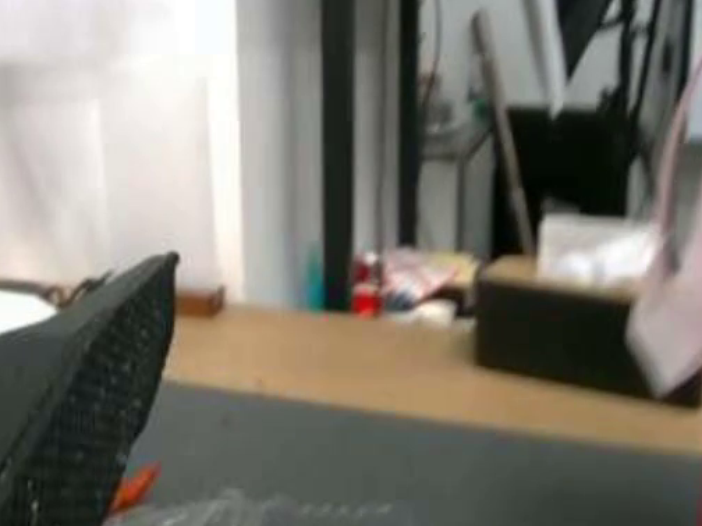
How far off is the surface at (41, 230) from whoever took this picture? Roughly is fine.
approx. 38 inches
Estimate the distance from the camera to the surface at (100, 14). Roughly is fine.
approx. 35 inches
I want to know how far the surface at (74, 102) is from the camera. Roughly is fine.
approx. 36 inches
